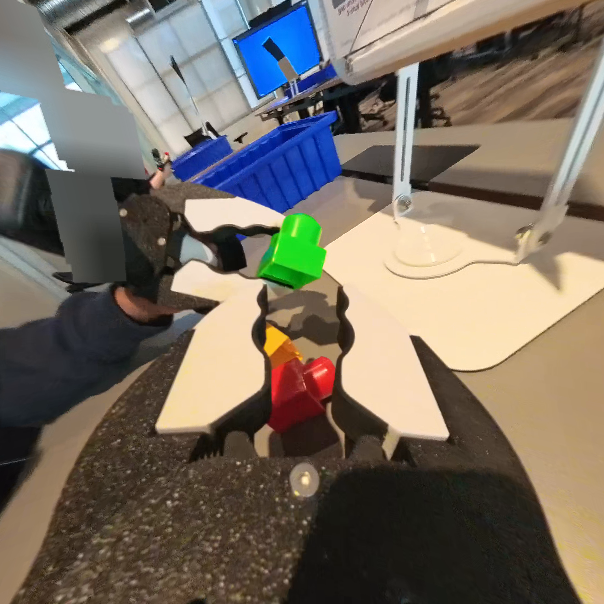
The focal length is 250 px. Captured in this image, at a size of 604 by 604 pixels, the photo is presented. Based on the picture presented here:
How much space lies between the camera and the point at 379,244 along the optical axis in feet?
0.93

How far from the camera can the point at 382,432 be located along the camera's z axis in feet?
0.21

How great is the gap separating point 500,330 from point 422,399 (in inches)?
5.31

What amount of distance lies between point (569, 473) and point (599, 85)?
7.45 inches

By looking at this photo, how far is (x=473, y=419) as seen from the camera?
67 mm

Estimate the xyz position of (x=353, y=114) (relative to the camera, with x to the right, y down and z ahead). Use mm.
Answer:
(573, -2090, 2822)

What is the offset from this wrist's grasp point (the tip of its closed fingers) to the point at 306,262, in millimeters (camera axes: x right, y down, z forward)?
(2, -15, 8)

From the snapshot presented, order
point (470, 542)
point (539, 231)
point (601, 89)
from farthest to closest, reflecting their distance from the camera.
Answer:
point (539, 231), point (601, 89), point (470, 542)

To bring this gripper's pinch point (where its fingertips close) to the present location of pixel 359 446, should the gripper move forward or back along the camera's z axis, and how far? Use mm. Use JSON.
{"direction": "back", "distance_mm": 86}

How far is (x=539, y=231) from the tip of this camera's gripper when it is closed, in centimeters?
16.7

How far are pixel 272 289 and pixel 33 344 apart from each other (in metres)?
0.31

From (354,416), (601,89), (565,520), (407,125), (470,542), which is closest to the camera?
(470,542)

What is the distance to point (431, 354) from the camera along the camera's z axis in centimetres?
8.6

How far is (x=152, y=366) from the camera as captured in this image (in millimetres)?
78

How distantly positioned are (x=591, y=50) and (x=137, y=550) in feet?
13.67

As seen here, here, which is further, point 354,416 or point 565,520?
point 565,520

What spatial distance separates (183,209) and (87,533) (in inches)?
7.86

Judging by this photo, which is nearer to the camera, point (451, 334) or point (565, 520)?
point (565, 520)

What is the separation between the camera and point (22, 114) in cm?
359.4

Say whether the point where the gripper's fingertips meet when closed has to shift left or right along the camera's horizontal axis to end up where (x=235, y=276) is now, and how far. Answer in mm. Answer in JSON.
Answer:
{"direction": "left", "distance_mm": 50}

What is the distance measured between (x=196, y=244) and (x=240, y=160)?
0.52 meters

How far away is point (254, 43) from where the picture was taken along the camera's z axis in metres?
4.35

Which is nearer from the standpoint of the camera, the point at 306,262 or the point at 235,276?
the point at 306,262

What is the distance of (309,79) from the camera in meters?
2.93

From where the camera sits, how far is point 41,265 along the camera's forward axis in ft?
8.57

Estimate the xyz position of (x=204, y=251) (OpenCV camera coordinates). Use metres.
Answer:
(-0.086, -0.045, 0.225)

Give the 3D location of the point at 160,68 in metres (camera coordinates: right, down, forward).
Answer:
(-2.718, -4.483, 4.871)
